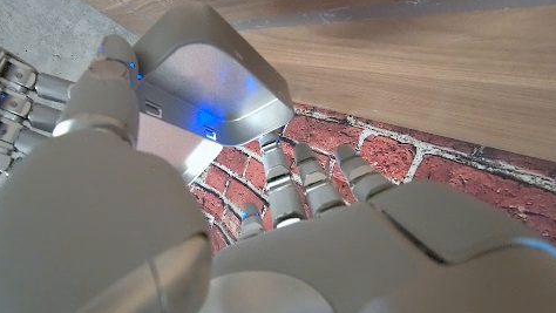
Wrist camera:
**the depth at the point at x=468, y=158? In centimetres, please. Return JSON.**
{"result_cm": 38.1}

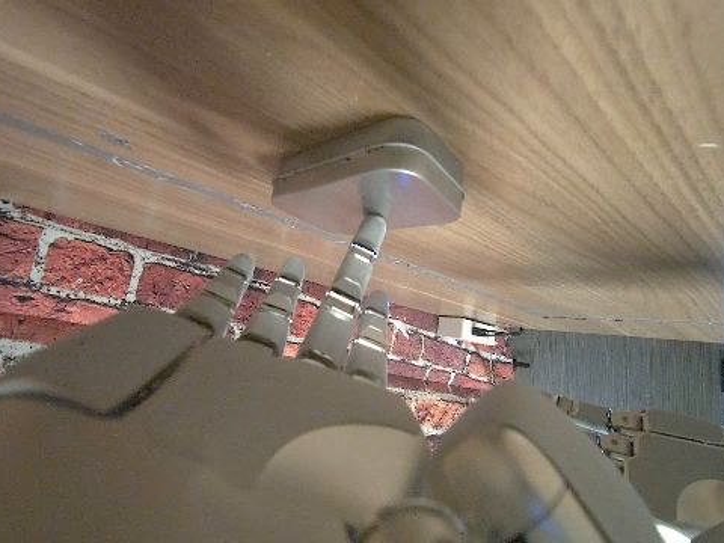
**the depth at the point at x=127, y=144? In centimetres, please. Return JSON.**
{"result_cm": 18.9}

